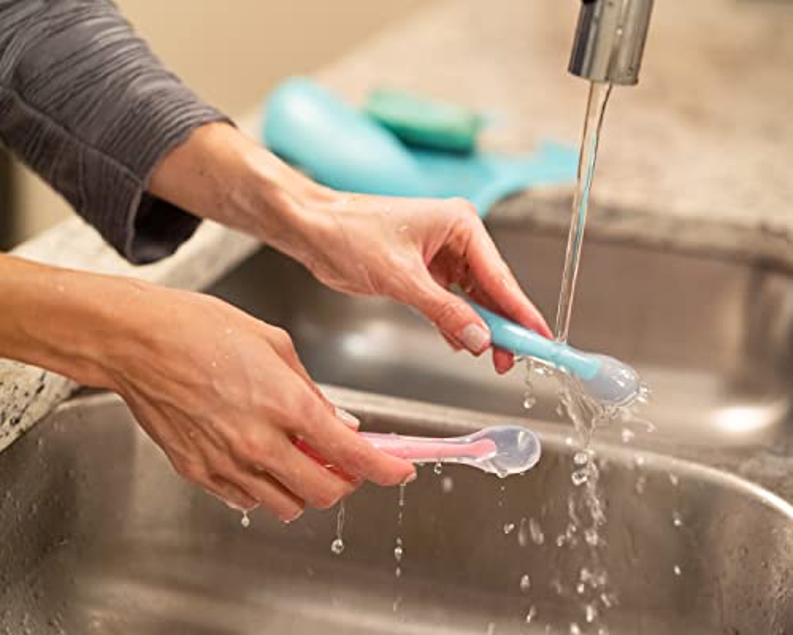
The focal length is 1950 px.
Pick the farther one: the blue silicone spoon located at (566,359) or the green silicone item located at (424,119). green silicone item
